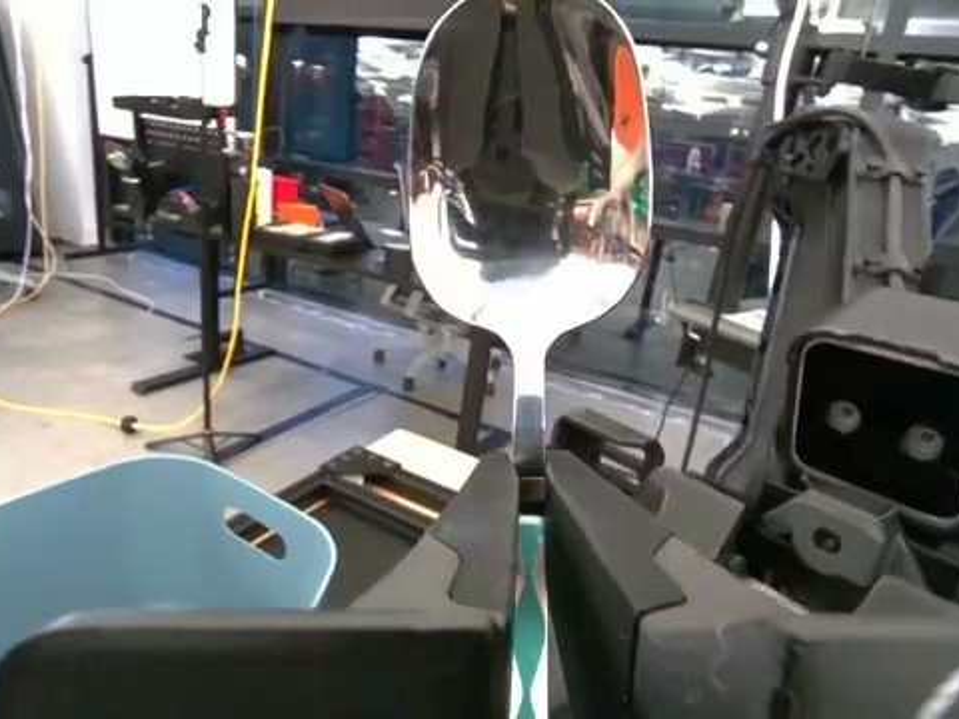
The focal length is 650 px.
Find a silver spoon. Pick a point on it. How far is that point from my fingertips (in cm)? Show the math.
Where the fingertips would meet: pixel (523, 478), depth ≈ 11.0 cm
Silver spoon: pixel (530, 196), depth ≈ 10.5 cm
Forward = object depth - fingertip depth = 10.5 - 11.0 = -0.5 cm
Right of the fingertips ≈ 0.1 cm
Down from the fingertips ≈ -4.6 cm
Total distance = √(forward² + right² + down²) = √((-0.5)² + 0.1² + (-4.6)²) = 4.6 cm
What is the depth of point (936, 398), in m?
0.152
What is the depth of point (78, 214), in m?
4.677
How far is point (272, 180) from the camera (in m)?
2.431
